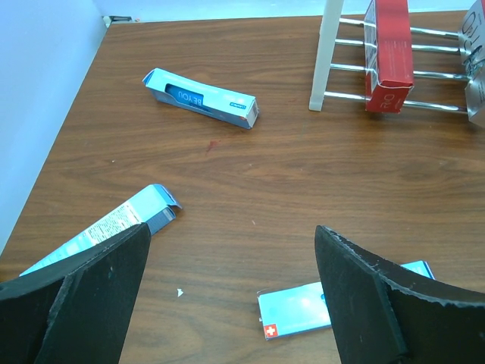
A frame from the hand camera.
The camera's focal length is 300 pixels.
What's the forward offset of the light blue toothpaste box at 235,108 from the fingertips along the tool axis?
About 0.247 m.
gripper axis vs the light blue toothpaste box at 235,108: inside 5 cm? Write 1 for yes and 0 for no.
0
